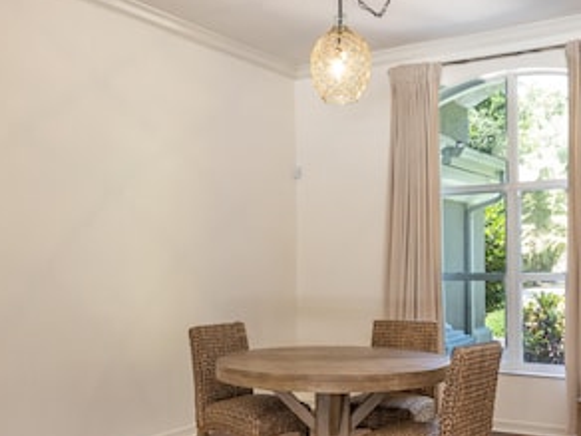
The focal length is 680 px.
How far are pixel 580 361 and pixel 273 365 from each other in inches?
86.6

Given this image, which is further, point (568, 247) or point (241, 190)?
point (241, 190)

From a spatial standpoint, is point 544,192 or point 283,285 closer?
point 544,192

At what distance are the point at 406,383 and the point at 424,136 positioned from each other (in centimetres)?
260

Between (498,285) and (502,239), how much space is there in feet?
1.15

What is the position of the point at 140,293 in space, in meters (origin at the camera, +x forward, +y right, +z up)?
(4.65, -0.94, -0.50)

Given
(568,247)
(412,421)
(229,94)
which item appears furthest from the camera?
(229,94)

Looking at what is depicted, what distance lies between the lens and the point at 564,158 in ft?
15.0

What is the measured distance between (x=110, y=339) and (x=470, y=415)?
2.53 m

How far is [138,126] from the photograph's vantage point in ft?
15.5

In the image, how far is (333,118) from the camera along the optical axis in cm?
573

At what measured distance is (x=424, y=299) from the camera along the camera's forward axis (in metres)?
4.93

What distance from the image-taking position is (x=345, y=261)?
5595 millimetres

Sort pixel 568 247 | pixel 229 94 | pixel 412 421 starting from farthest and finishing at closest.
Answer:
pixel 229 94 → pixel 568 247 → pixel 412 421

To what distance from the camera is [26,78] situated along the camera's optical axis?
162 inches

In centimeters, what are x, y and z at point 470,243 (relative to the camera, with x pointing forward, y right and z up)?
(506, 139, -20)

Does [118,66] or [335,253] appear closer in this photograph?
[118,66]

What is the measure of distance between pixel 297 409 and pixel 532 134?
2.73m

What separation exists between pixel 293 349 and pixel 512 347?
6.21 feet

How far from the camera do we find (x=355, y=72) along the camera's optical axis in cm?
321

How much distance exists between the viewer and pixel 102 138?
4481mm

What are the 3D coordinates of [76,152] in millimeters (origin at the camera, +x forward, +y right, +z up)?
(4335, -1220, 377)

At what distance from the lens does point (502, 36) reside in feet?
15.7
